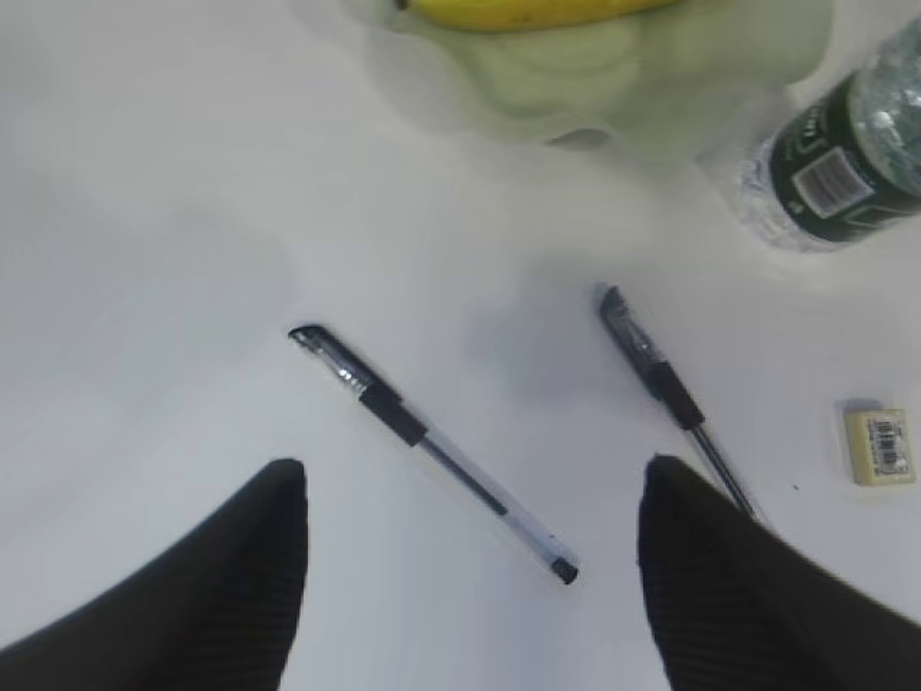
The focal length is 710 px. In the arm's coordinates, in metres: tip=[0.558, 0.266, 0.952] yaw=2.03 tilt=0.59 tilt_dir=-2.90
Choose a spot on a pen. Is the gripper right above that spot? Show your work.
Pen: pixel (379, 396)
Going straight down, the gripper lands at: (407, 487)
Gap right in the image: about -0.013 m
Gap up in the image: about 0.037 m
Image right, in the arm's axes = (cos(yaw), sin(yaw)) = (cos(2.03), sin(2.03)) = (-0.443, 0.896)
Image up, in the arm's axes = (-sin(yaw), cos(yaw)) = (-0.896, -0.443)
Move = gap right * image right + gap up * image up = -0.013 * (-0.443, 0.896) + 0.037 * (-0.896, -0.443) = (-0.027, -0.028) m
Target = tip + move = (0.558, 0.266) + (-0.027, -0.028) = (0.531, 0.238) m
Length of the move = sqrt((-0.027)^2 + (-0.028)^2) = 0.039 m
Lined up (within 0.02 m)? 0.039 >= 0.02, so no
